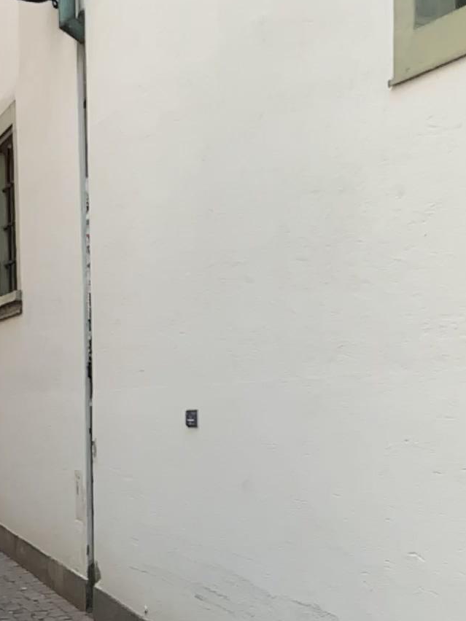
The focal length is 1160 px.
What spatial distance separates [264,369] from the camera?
15.3ft

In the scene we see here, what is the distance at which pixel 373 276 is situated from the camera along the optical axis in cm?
397

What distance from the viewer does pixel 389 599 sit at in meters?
3.82

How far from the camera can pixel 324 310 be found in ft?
13.9

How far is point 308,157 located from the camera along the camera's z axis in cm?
437

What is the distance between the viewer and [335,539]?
4134mm
